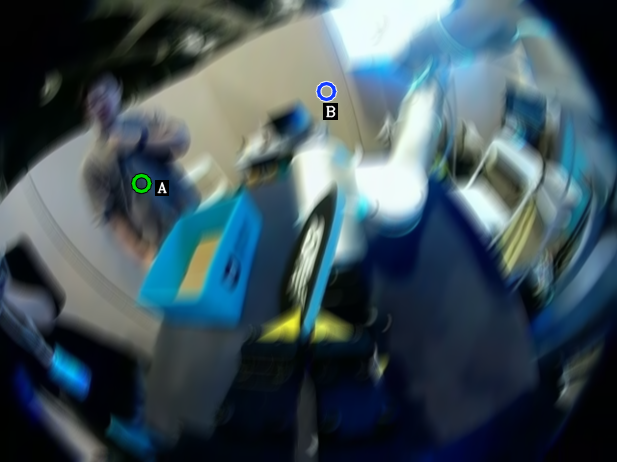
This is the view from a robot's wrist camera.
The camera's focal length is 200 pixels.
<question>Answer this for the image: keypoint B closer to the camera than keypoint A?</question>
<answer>no</answer>
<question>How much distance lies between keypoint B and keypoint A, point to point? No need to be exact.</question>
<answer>approx. 179 cm</answer>
